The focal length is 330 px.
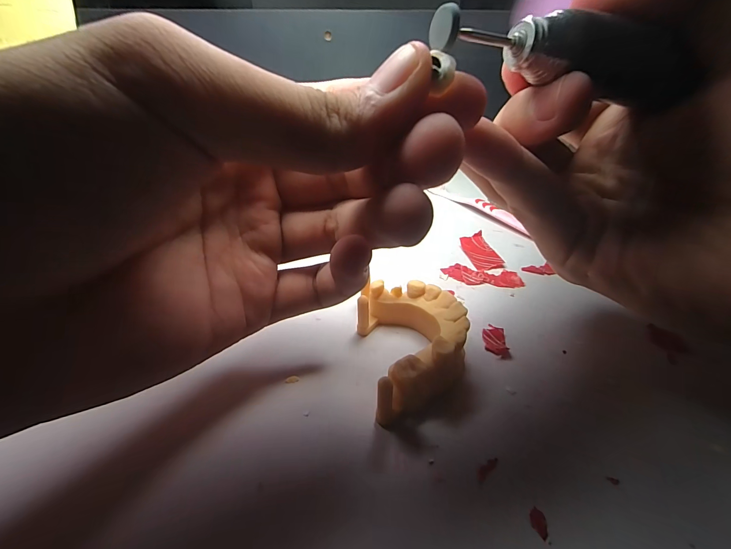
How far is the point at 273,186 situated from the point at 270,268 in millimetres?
27

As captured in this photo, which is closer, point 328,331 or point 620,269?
point 620,269

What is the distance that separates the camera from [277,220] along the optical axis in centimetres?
11.1

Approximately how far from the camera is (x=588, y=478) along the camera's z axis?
3.72 inches

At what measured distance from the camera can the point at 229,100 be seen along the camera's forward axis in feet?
0.205

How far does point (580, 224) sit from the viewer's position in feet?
0.354

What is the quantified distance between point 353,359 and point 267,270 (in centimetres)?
5.2

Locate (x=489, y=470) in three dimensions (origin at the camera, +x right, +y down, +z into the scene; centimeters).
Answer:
(3.7, 5.8, 9.7)

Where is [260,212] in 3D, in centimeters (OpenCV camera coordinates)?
(-3.5, -2.0, 10.8)

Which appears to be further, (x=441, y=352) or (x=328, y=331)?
(x=328, y=331)

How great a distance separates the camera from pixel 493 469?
9.7cm

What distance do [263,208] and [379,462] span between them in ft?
0.288

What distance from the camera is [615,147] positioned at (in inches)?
4.97

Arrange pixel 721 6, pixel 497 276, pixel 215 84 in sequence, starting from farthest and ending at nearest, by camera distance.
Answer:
pixel 497 276 → pixel 721 6 → pixel 215 84

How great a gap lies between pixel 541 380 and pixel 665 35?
11.5 cm

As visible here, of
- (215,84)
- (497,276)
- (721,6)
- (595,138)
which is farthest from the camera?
(497,276)

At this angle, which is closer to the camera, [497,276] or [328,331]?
[328,331]

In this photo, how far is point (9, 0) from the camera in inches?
9.83

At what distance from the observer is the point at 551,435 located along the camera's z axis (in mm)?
106

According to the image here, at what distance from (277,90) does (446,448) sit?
0.109 m

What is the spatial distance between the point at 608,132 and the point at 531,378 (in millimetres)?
100

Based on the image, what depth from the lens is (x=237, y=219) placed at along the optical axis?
10.7 centimetres

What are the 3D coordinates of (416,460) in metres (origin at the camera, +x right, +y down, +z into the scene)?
(0.016, 0.057, 0.100)
